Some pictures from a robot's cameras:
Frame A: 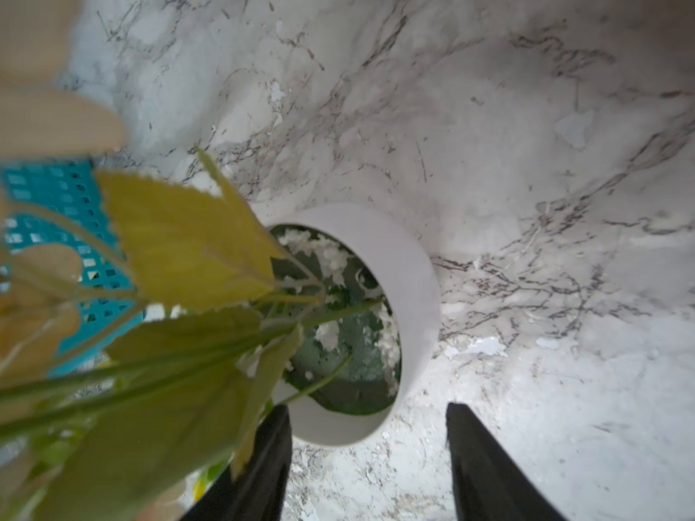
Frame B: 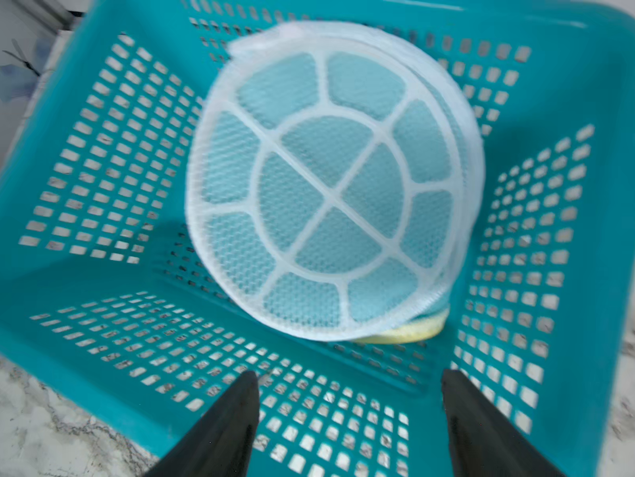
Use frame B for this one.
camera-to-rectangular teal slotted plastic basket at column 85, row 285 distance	8.7 inches
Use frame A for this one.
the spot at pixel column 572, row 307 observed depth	5.3 inches
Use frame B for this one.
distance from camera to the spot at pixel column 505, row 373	5.5 inches
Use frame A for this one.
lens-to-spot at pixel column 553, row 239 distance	5.3 inches
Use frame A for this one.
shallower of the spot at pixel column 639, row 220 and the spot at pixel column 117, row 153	the spot at pixel column 639, row 220
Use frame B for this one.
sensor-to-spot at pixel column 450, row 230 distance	6.0 inches
